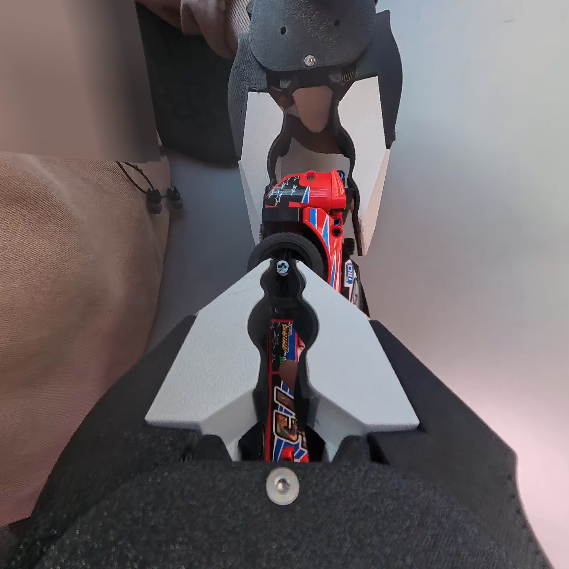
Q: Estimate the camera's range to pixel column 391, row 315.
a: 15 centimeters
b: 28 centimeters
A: b: 28 centimeters
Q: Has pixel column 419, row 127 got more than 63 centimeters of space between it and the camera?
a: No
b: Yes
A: a: No
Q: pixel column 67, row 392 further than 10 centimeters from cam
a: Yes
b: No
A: a: Yes
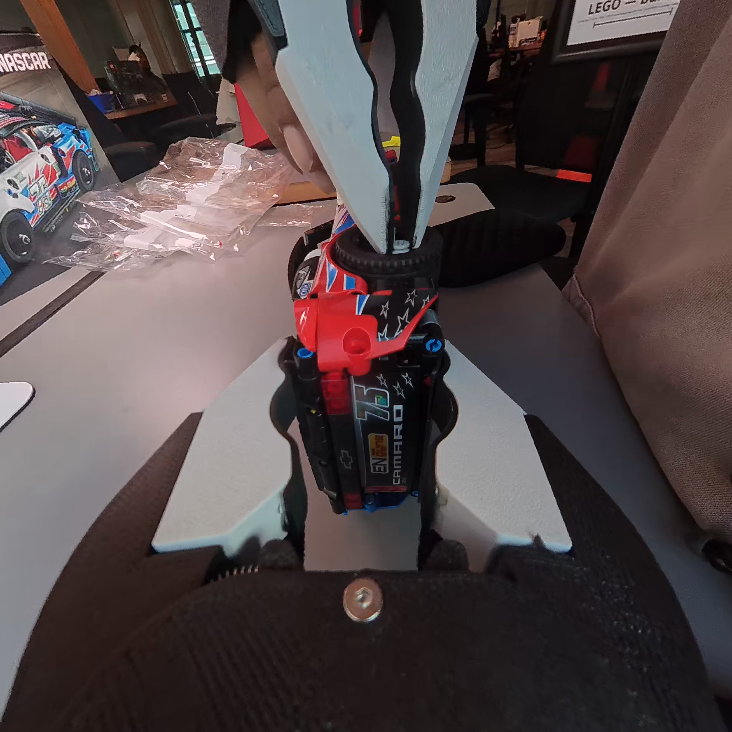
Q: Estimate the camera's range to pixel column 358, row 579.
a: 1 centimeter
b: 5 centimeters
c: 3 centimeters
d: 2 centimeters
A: b: 5 centimeters
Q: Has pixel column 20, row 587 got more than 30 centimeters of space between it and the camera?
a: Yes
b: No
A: b: No
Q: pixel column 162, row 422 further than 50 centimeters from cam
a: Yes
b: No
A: b: No
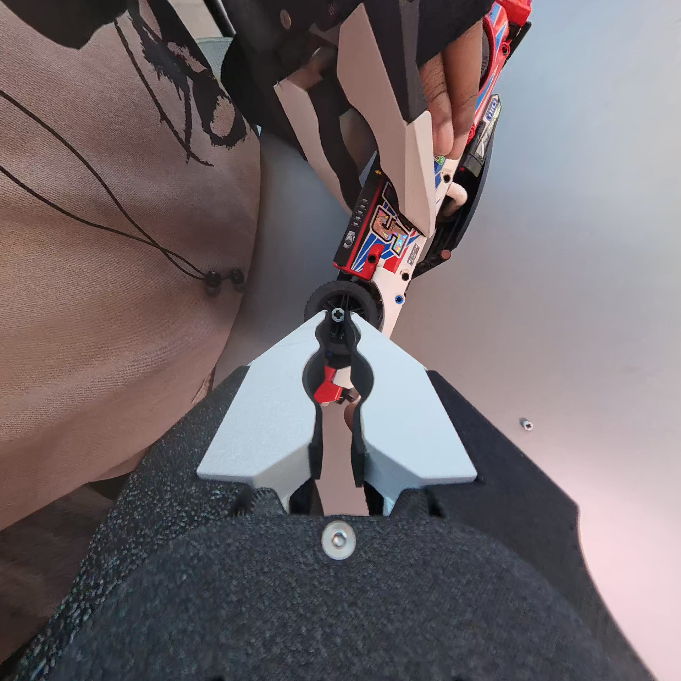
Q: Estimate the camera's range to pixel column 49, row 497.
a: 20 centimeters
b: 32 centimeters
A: a: 20 centimeters
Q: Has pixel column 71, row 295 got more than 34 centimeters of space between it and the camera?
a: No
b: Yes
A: a: No
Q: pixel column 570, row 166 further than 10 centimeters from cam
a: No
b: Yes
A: b: Yes
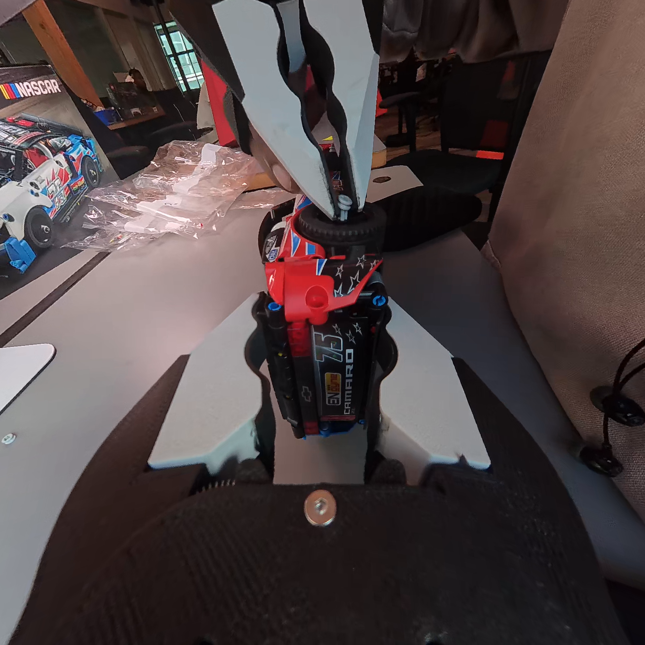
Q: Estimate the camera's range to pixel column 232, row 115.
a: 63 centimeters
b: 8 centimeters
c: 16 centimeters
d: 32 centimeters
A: c: 16 centimeters
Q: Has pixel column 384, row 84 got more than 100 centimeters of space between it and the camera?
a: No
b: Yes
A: b: Yes
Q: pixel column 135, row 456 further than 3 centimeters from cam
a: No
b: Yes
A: b: Yes
